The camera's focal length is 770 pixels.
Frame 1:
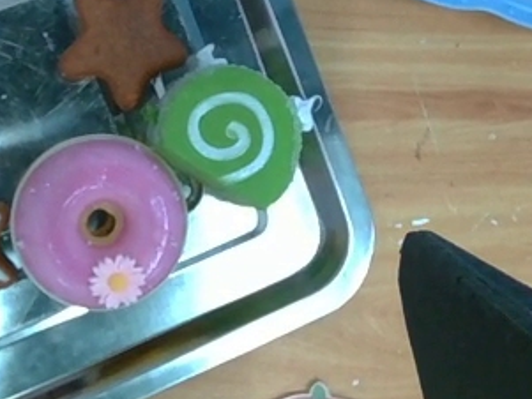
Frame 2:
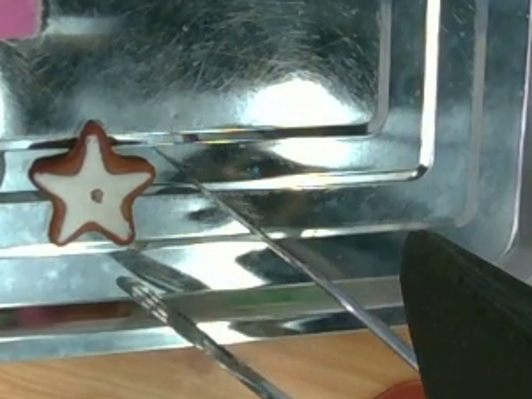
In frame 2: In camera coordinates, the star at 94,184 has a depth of 294 millimetres.
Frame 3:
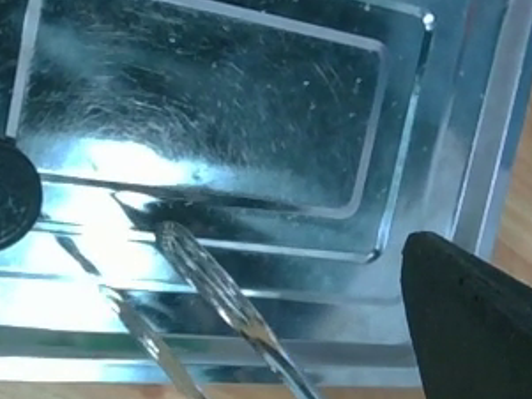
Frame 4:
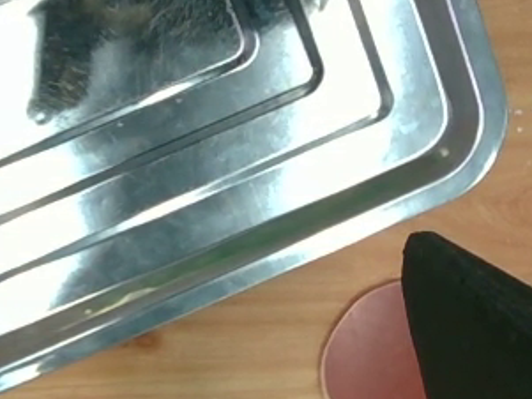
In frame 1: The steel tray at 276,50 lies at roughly 328 millimetres from the camera.
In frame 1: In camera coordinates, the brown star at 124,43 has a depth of 298 millimetres.
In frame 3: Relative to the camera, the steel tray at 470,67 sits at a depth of 407 millimetres.
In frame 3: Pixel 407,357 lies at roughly 428 millimetres from the camera.
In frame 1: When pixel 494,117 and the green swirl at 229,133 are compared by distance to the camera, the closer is the green swirl at 229,133.
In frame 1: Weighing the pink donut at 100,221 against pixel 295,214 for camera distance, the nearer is the pink donut at 100,221.
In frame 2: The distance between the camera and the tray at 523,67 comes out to 343 millimetres.
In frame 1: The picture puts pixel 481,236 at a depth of 372 millimetres.
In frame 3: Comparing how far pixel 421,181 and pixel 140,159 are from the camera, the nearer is pixel 140,159.
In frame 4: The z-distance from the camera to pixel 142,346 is 332 millimetres.
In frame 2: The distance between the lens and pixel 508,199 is 357 millimetres.
